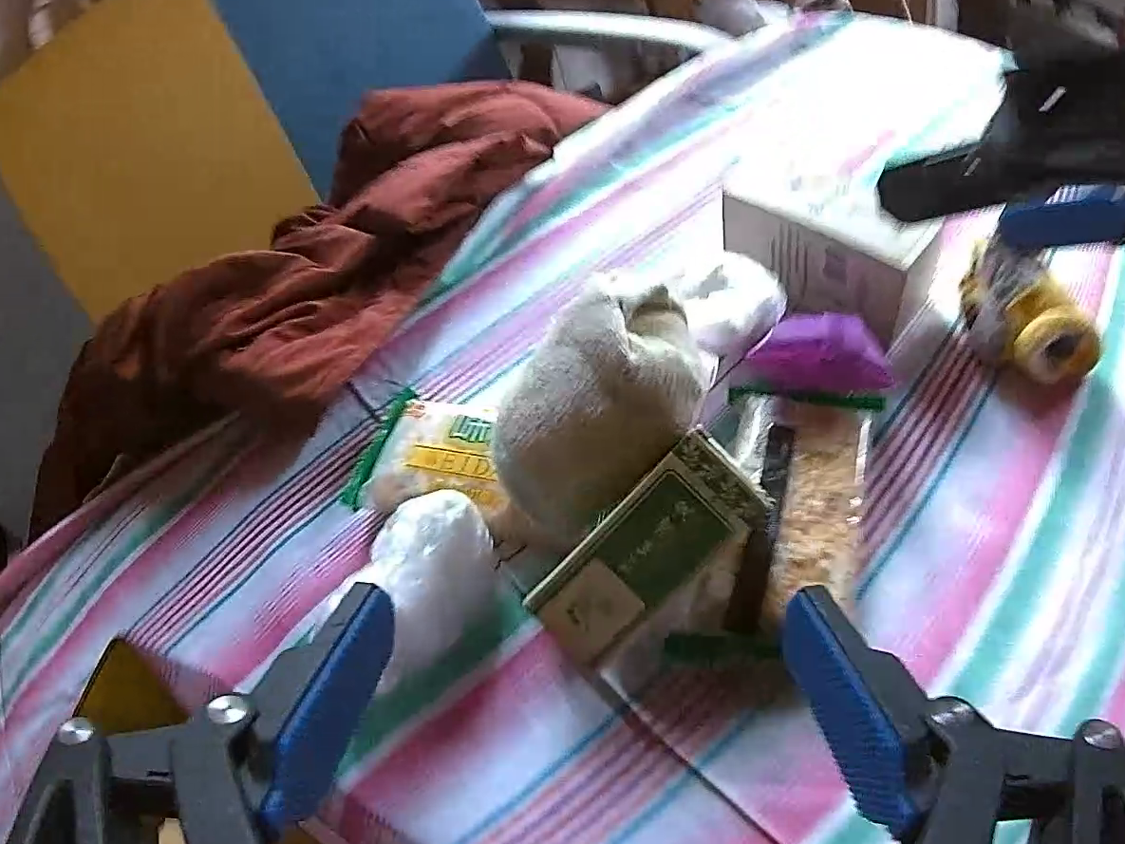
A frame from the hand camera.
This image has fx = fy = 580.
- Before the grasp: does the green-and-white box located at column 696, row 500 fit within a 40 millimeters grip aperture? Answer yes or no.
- yes
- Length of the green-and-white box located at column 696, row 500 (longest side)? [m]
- approximately 0.070 meters
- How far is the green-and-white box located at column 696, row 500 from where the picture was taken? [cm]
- approximately 15.5 centimeters
